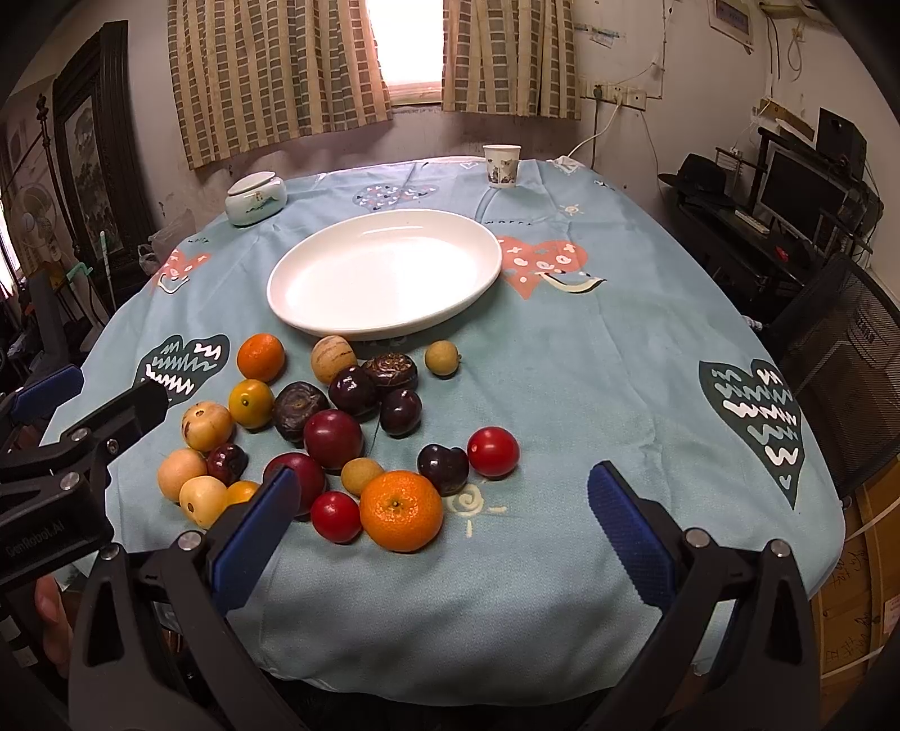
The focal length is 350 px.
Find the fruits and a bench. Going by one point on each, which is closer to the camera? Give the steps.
Fruits: at (332, 436), depth ≈ 20.5 cm
Bench: at (591, 366), depth ≈ 27.2 cm
Depths: 20.5 < 27.2
Closer: fruits
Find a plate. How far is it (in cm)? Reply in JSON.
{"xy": [386, 273], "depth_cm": 38.0}
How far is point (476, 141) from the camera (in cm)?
107.9
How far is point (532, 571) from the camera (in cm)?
16.4
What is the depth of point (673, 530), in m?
0.07
